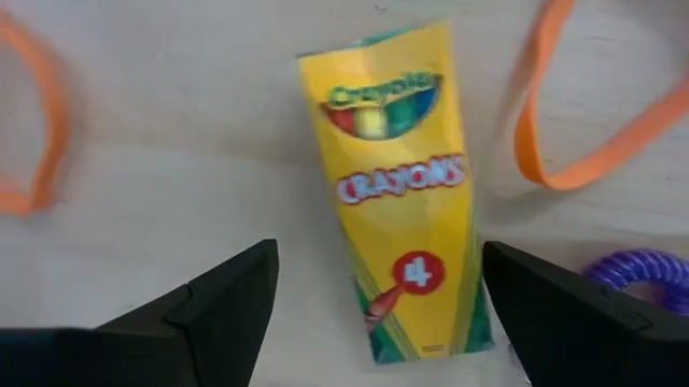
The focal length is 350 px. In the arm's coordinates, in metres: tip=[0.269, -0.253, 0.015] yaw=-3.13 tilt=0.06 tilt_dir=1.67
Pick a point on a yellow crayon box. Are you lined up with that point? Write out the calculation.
Yellow crayon box: at (379, 84)
Where the gripper would land: (379, 257)
Error right in the picture ≈ -0.002 m
Error up in the picture ≈ 0.053 m
Picture right, in the arm's axes = (cos(yaw), sin(yaw)) = (cos(-3.13), sin(-3.13)) = (-1.000, -0.012)
Picture up, in the arm's axes = (-sin(yaw), cos(yaw)) = (0.012, -1.000)
Move = error right × picture right + error up × picture up = -0.002 × (-1.000, -0.012) + 0.053 × (0.012, -1.000) = (0.003, -0.053) m
Target = tip + move = (0.269, -0.253) + (0.003, -0.053) = (0.272, -0.306) m
Length of the move = √(0.003² + (-0.053)²) = 0.053 m
Lined up (within 0.02 m)? 0.053 ≥ 0.02, so no
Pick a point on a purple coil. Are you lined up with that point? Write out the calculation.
Purple coil: at (654, 267)
Where the gripper would land: (379, 257)
Error right in the picture ≈ 0.079 m
Error up in the picture ≈ 0.002 m
Picture right, in the arm's axes = (cos(yaw), sin(yaw)) = (cos(-3.13), sin(-3.13)) = (-1.000, -0.012)
Picture up, in the arm's axes = (-sin(yaw), cos(yaw)) = (0.012, -1.000)
Move = error right × picture right + error up × picture up = 0.079 × (-1.000, -0.012) + 0.002 × (0.012, -1.000) = (-0.079, -0.003) m
Target = tip + move = (0.269, -0.253) + (-0.079, -0.003) = (0.190, -0.256) m
Length of the move = √((-0.079)² + (-0.003)²) = 0.079 m
Lined up (within 0.02 m)? 0.079 ≥ 0.02, so no
